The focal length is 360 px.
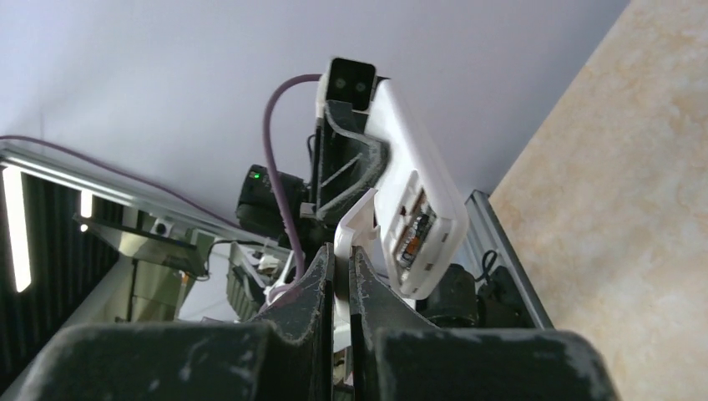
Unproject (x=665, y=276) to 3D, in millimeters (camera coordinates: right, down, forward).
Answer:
(294, 70, 336)

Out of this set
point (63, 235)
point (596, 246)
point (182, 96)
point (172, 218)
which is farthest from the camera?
point (63, 235)

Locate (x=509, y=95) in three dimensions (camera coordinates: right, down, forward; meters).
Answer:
(0.271, -0.187, 0.626)

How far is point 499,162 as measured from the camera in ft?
2.296

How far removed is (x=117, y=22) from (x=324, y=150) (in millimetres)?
549

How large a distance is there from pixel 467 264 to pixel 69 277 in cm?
423.8

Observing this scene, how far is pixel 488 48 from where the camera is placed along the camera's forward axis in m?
0.585

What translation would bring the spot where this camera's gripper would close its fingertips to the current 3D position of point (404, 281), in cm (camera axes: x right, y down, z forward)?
(2.6, 1.3, 0.6)

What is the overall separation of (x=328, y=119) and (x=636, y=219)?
351 millimetres

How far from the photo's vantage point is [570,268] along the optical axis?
0.444 m

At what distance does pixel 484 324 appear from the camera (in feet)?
1.497

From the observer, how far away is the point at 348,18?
56.9cm

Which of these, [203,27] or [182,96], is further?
[182,96]

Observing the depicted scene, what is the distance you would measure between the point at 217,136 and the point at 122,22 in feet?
0.759

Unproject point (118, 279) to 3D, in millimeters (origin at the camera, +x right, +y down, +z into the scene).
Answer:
(-2718, 879, 4114)

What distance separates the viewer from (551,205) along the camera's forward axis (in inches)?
20.14

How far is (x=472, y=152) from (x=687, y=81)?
0.337 metres

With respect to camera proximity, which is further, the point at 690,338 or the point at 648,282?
the point at 648,282

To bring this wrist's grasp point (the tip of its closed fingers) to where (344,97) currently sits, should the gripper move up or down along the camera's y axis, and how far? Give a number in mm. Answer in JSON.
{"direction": "up", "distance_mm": 112}

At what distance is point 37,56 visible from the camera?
0.622 m

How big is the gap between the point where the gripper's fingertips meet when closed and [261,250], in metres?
0.692

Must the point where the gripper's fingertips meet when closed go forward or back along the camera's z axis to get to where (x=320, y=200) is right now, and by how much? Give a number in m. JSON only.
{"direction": "forward", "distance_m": 0.097}

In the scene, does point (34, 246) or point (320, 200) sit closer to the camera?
point (320, 200)

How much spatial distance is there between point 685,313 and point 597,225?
0.446 feet

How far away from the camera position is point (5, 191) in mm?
2409

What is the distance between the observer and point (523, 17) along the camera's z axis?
557mm

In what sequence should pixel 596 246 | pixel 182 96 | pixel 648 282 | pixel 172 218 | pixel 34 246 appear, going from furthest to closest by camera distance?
pixel 34 246
pixel 172 218
pixel 182 96
pixel 596 246
pixel 648 282
